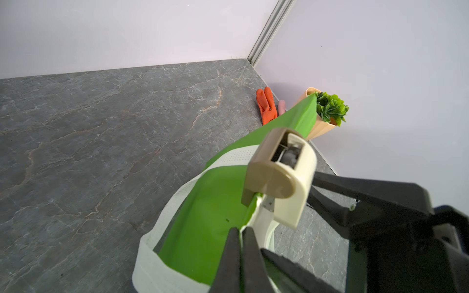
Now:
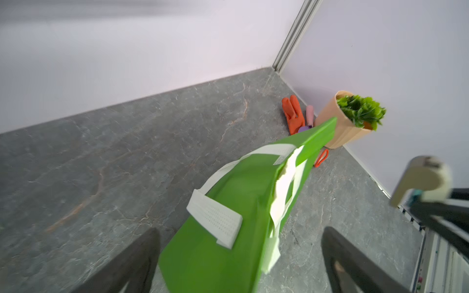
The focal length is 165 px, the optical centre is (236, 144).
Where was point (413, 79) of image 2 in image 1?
[371, 82]
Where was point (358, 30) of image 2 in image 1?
[328, 31]
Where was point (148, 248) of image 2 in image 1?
on the gripper
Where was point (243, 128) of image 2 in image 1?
[216, 116]
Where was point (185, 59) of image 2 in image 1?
[152, 32]
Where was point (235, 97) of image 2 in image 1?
[209, 84]
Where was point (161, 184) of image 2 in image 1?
[117, 173]
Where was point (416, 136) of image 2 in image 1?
[370, 133]
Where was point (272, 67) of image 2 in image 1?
[247, 59]
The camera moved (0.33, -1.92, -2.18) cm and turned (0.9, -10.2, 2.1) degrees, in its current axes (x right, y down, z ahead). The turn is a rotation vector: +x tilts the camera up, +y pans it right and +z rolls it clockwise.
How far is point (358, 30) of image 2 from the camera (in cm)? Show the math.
Same point in image 1: (328, 31)
Lens distortion: small, but non-square pixels can throw off triangulation
Estimated depth ~ 46.7 cm
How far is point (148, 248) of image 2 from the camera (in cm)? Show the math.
Same point in image 1: it moves with the camera, so can't triangulate
Estimated depth ~ 8.5 cm
